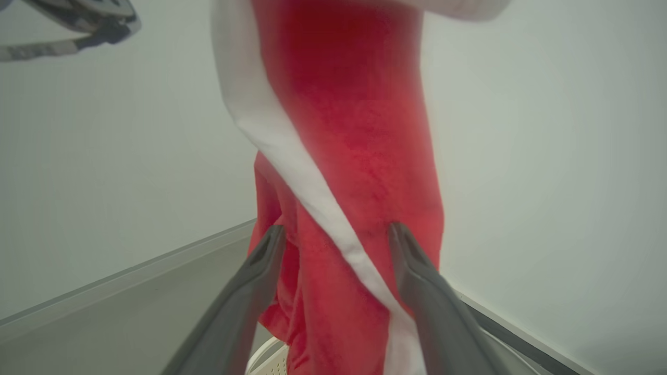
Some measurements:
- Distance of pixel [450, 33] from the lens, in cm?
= 53.1
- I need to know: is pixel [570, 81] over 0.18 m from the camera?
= Yes
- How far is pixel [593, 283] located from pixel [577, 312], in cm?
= 7.9
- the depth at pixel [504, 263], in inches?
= 23.7
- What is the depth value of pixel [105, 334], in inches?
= 22.6
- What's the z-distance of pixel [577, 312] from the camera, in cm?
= 52.0
